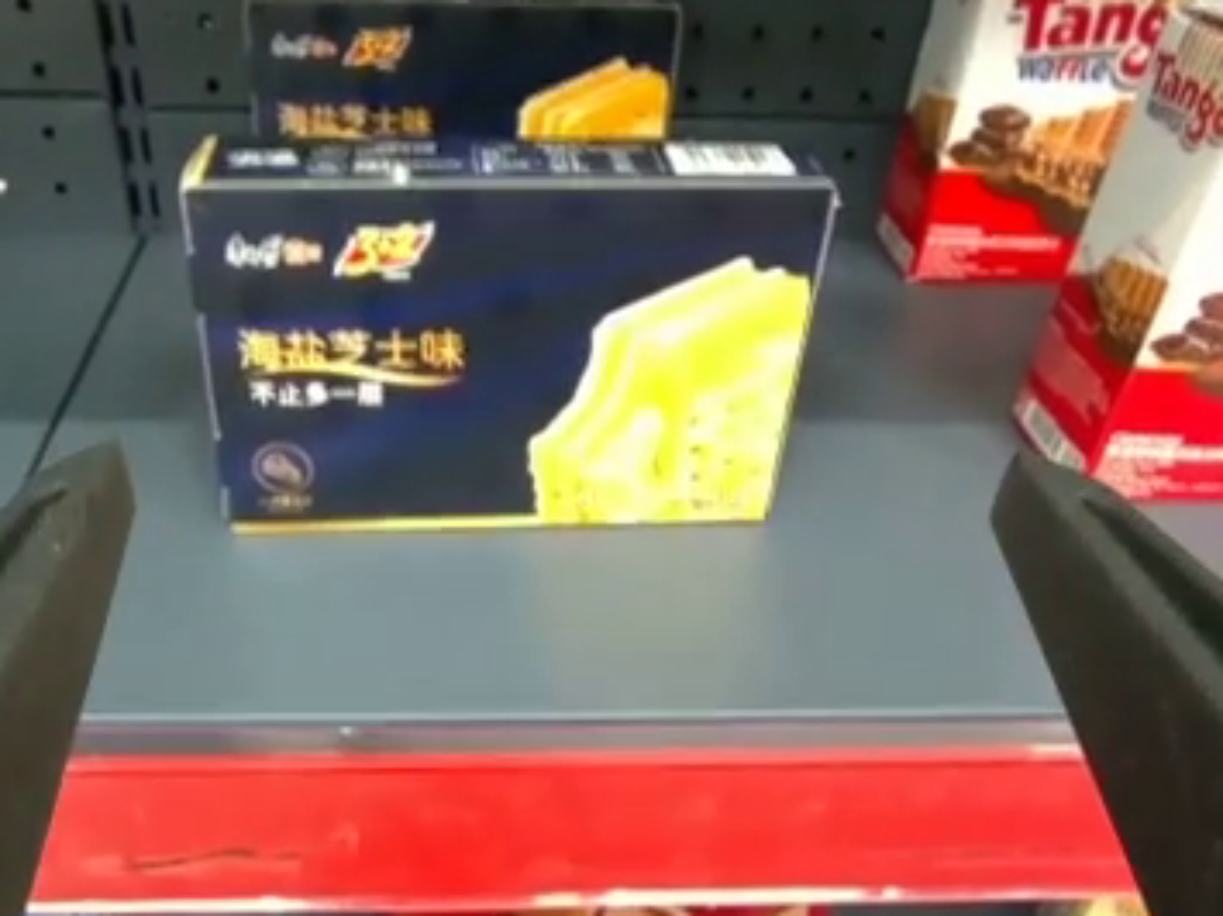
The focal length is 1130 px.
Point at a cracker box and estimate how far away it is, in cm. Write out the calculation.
Position in the image: (504, 335)
Endpoints: (200, 333), (806, 337)
Size in the image = sqrt((806 - 200)**2 + (337 - 333)**2) = 606 px
True size ~ 15.6 cm
Distance from the camera = focal length * true size / size in the image = 1130 * 15.6 / 606 = 29.1 cm
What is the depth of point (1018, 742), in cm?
26.7
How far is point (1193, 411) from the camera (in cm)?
30.8
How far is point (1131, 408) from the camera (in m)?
0.305
